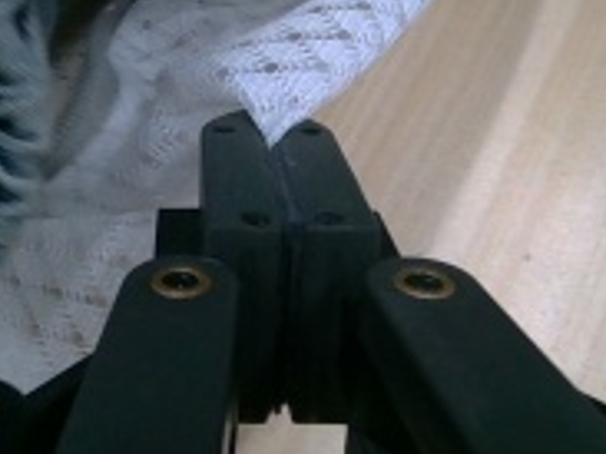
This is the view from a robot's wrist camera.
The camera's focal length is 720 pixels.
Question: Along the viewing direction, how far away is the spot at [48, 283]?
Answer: approx. 11.4 cm

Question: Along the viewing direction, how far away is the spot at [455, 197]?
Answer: approx. 15.3 cm

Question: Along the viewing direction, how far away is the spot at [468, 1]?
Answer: approx. 16.9 cm

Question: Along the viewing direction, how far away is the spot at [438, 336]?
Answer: approx. 6.7 cm

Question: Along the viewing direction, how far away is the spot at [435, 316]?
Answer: approx. 7.0 cm

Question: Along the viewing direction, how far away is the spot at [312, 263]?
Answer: approx. 8.0 cm

